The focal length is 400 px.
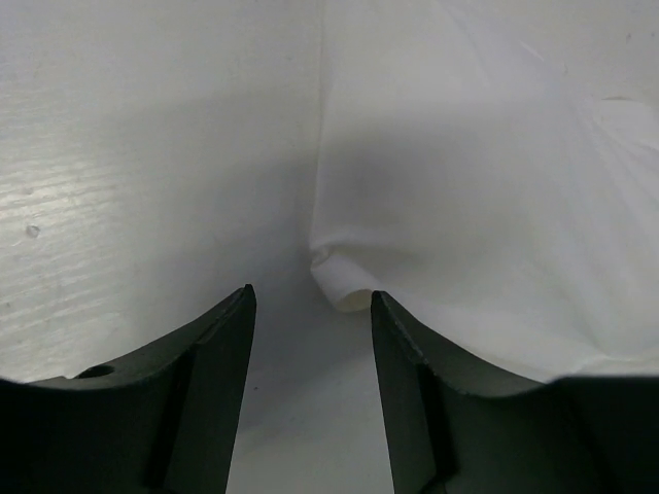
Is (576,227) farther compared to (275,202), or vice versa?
(576,227)

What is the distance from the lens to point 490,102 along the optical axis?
0.616 feet

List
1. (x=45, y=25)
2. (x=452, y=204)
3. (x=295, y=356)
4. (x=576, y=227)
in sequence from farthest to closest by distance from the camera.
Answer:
(x=576, y=227) → (x=452, y=204) → (x=295, y=356) → (x=45, y=25)

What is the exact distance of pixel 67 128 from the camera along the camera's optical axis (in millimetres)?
129

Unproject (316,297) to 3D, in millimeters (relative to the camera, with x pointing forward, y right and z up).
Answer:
(166, -5, -20)

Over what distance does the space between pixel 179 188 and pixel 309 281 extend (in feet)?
0.199

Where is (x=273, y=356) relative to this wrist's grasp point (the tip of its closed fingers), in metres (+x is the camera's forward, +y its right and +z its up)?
(0.012, -0.016, -0.025)

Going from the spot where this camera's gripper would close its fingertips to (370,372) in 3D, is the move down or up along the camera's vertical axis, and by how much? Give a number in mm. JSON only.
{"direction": "down", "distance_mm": 36}

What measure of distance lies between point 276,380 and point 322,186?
0.263 ft

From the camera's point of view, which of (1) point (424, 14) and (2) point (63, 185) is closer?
(2) point (63, 185)

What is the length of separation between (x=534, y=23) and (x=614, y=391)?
0.706 feet

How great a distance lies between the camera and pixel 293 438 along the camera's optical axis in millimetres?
168

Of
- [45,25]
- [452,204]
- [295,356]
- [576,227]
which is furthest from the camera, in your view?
[576,227]

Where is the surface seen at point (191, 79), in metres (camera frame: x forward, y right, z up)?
(0.141, -0.048, 0.060)

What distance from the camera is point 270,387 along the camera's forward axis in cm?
16.2

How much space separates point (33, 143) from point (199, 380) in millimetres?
98

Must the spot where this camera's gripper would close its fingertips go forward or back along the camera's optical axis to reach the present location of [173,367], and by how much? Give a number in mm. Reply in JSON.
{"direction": "back", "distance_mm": 72}

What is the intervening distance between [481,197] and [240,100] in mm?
117

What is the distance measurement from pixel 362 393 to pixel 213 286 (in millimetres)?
81

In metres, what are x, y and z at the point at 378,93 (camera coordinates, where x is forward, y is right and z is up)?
(0.167, 0.021, 0.065)

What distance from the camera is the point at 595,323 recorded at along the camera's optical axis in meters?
0.228

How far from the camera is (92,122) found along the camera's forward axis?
0.431 ft

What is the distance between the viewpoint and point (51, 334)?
13.3cm

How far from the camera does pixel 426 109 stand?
176 millimetres

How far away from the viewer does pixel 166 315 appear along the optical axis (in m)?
0.145

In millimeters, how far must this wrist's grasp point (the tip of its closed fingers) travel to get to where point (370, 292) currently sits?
35
